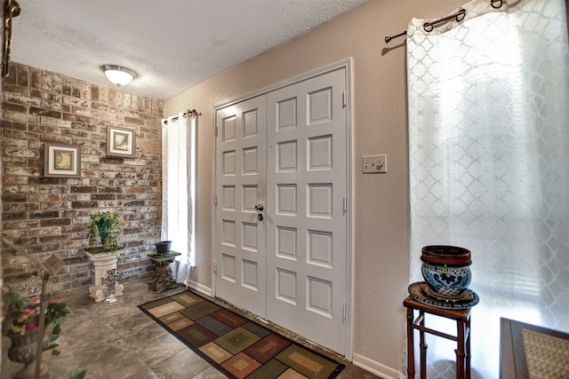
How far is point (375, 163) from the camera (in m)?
1.666
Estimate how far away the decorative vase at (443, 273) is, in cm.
111.3
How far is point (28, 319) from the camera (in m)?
0.569
